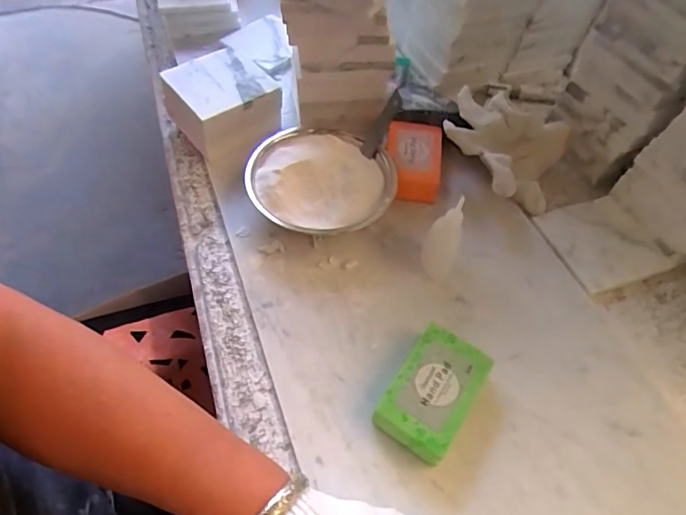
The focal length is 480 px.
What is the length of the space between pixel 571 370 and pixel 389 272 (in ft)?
0.589

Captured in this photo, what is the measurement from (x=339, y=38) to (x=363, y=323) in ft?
0.902

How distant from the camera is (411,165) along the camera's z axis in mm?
519

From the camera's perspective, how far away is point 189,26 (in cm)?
68.1

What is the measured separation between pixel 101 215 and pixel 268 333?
60.39 inches

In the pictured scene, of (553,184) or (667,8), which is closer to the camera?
(667,8)

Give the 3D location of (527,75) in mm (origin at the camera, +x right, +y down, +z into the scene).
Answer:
(257, -253, 679)

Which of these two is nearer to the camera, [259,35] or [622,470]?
[622,470]

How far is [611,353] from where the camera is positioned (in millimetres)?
436

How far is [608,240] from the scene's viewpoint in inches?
19.84

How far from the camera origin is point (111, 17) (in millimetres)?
2016

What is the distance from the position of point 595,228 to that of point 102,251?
1.654 metres

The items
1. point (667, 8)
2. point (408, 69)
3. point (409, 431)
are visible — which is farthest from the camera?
point (408, 69)

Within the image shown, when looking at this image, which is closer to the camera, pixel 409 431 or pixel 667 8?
pixel 409 431

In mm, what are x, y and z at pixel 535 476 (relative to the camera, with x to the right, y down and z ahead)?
(145, 165, 369)

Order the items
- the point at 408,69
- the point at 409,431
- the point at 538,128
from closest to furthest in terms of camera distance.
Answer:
the point at 409,431 < the point at 538,128 < the point at 408,69

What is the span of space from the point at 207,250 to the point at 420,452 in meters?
0.279

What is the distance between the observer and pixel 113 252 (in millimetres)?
1725

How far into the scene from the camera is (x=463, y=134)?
50.1 cm

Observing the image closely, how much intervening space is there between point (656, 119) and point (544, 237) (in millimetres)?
152

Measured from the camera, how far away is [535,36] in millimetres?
623

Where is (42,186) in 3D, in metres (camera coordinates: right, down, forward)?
(-1.075, -0.254, 1.683)

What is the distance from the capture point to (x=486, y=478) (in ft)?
1.199
